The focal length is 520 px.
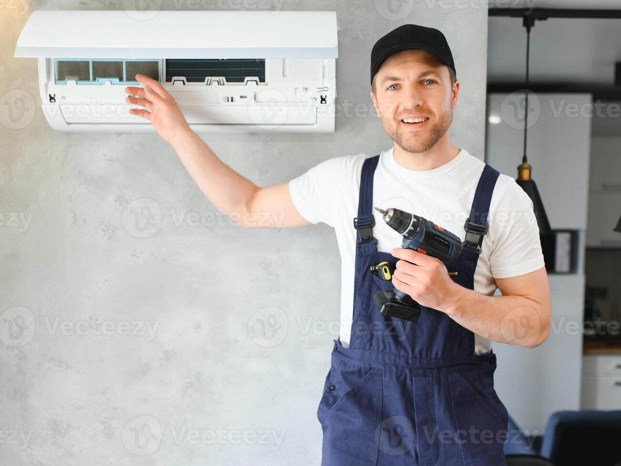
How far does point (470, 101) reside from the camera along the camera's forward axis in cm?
164

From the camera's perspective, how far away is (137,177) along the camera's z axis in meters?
1.67

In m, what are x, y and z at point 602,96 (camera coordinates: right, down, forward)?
(2.72, -1.27, 4.86)

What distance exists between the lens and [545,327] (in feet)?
4.14

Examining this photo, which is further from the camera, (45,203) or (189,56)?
(45,203)

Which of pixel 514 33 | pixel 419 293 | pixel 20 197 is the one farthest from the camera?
pixel 514 33

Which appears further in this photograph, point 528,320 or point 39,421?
point 39,421

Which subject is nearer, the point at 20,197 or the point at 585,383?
the point at 20,197

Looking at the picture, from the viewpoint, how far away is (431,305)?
3.88 feet

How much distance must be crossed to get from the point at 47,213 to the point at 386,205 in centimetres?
110

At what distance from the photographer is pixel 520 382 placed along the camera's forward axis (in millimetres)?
4021

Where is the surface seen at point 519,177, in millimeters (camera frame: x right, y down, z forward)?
(1097, -293, 2729)

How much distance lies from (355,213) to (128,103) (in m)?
0.73

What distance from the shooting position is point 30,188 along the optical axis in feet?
5.46

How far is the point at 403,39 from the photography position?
4.11ft

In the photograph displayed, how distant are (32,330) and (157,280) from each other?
0.45 meters

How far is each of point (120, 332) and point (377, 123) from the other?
1082 millimetres

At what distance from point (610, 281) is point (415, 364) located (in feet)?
14.1

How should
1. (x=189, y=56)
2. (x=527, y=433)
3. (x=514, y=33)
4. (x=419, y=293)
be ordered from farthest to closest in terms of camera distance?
(x=527, y=433) → (x=514, y=33) → (x=189, y=56) → (x=419, y=293)

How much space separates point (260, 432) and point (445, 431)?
0.70 meters

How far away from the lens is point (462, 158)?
4.41 ft

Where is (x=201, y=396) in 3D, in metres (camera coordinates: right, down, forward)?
(-0.36, 0.54, 1.70)

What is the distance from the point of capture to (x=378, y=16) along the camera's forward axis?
1625 millimetres
